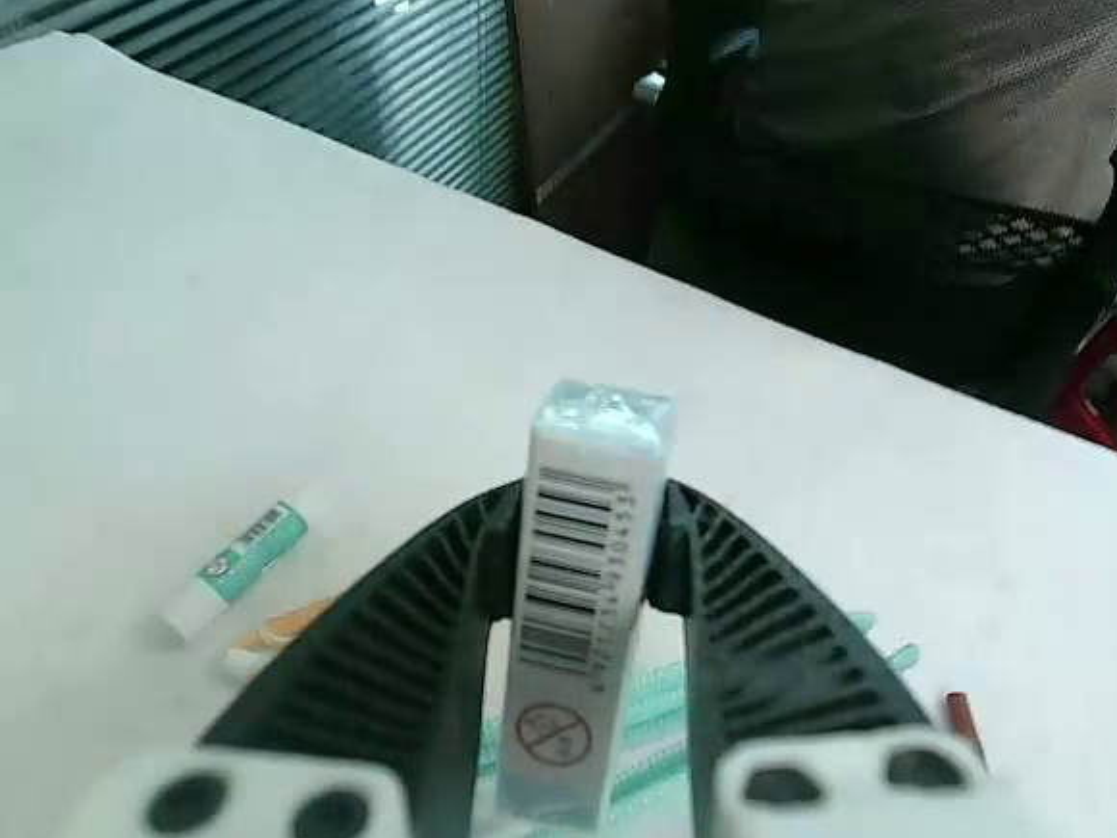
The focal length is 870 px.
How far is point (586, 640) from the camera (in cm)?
13.0
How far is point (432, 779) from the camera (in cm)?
8.3
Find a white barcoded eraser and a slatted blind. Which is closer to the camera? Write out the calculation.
White barcoded eraser: pixel (578, 578), depth ~ 12.5 cm
Slatted blind: pixel (253, 16), depth ~ 96.7 cm
Comparison: 12.5 < 96.7
Closer to the camera: white barcoded eraser
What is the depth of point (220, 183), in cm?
59.3
